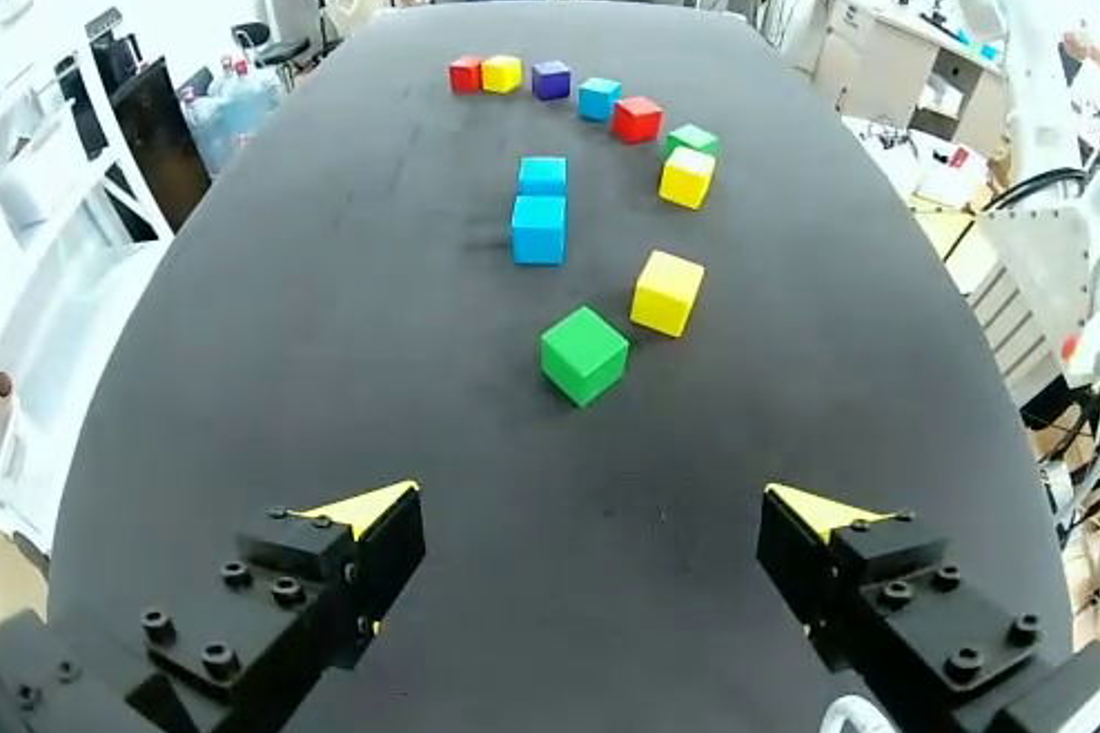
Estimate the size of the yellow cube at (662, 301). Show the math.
Actual size ≈ 4.0 cm
Edges: (652, 329), (677, 260)
Size in the image = sqrt((677 - 652)^2 + (329 - 260)^2) = 73 px
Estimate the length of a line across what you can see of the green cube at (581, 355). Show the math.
Actual size ≈ 3.7 cm
Edges: (556, 381), (611, 326)
Size in the image = sqrt((611 - 556)^2 + (381 - 326)^2) = 78 px
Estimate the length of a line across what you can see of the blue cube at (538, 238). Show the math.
Actual size ≈ 4.1 cm
Edges: (538, 197), (538, 264)
Size in the image = 264 - 197 = 67 px
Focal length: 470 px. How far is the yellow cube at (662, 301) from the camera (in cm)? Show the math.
Depth = focal length * actual size / size in the image = 470 * 4.0 / 73 = 25.8 cm
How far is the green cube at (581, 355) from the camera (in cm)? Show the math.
Depth = focal length * actual size / size in the image = 470 * 3.7 / 78 = 22.3 cm
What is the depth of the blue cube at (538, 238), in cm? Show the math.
Depth = focal length * actual size / size in the image = 470 * 4.1 / 67 = 28.8 cm
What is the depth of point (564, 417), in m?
0.227
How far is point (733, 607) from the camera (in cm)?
17.2
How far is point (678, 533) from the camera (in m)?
0.194
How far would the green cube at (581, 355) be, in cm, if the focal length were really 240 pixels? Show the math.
Depth = focal length * actual size / size in the image = 240 * 3.7 / 78 = 11.4 cm
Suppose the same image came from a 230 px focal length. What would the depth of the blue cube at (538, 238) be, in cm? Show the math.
Depth = focal length * actual size / size in the image = 230 * 4.1 / 67 = 14.1 cm
